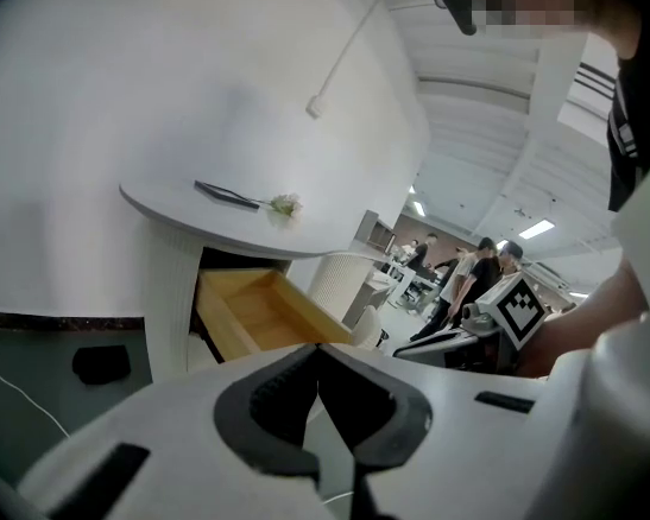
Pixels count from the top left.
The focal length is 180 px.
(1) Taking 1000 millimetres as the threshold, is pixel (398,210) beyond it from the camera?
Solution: Yes.
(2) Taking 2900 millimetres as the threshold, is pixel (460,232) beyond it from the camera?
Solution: Yes.
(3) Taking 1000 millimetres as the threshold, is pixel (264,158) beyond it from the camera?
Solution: No.
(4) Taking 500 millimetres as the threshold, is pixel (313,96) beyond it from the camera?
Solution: Yes.
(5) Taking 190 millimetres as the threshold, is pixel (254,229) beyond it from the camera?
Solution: Yes.
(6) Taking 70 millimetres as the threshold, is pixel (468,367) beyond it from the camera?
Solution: Yes.
